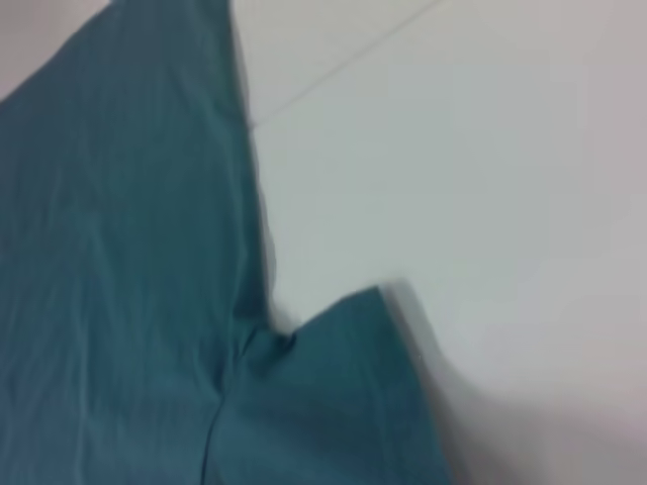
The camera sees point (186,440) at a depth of 33.1 cm.
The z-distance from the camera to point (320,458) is 27.8 cm.
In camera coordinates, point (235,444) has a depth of 30.9 cm.
